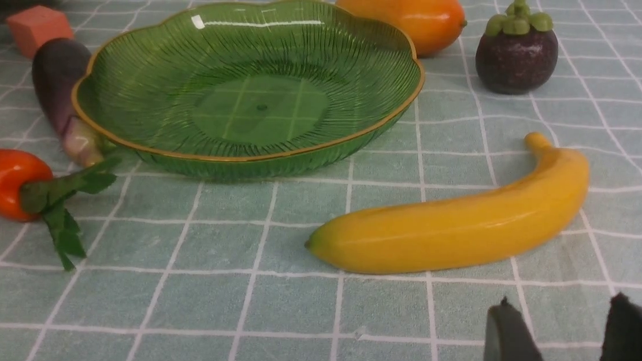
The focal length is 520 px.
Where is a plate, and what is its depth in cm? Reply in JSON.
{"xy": [244, 91], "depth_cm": 43.3}
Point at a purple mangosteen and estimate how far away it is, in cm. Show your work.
Position in the image: (518, 44)
Endpoints: (483, 34), (554, 66)
Size in the image = √((554 − 483)² + (66 − 34)²) = 78 px
Physical size ≈ 6.1 cm
Distance from the camera = focal length × physical size ÷ size in the image = 520 × 6.1 ÷ 78 = 40.7 cm
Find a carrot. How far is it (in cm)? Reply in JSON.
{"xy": [22, 195], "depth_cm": 29.9}
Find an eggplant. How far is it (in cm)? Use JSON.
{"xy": [61, 58], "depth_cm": 40.1}
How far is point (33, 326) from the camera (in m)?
0.264
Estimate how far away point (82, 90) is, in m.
0.368
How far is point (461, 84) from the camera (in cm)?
44.3
